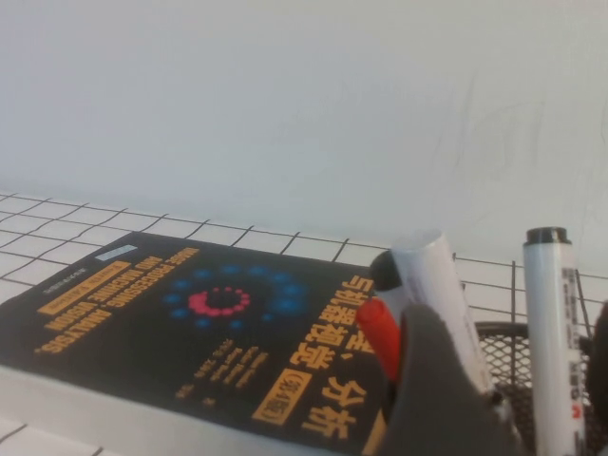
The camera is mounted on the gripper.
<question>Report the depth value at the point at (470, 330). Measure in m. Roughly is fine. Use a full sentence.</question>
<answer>The camera sees the point at (470, 330) at a depth of 0.16 m.</answer>
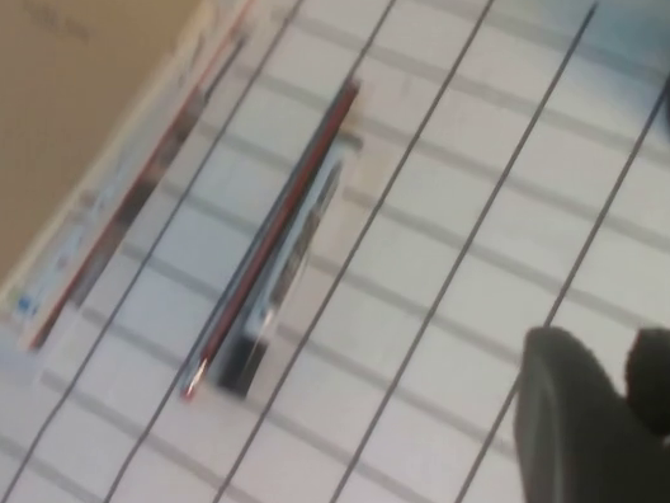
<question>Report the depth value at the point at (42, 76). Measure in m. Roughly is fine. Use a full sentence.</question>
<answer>The camera sees the point at (42, 76) at a depth of 0.41 m.</answer>
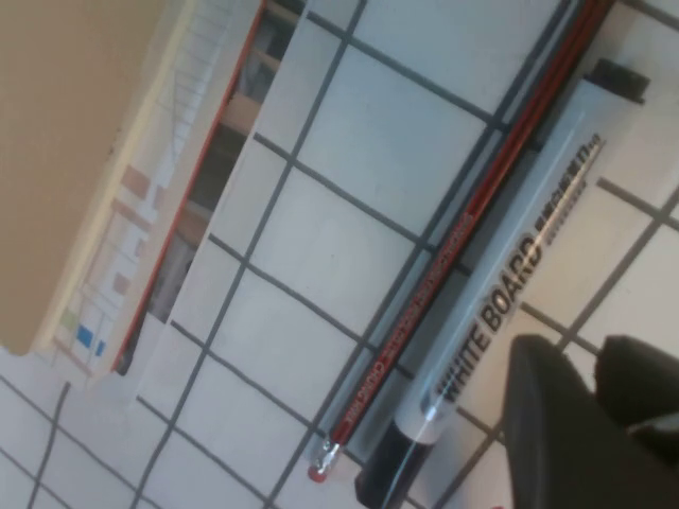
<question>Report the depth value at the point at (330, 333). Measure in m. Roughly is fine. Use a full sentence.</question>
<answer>The camera sees the point at (330, 333) at a depth of 0.21 m.</answer>
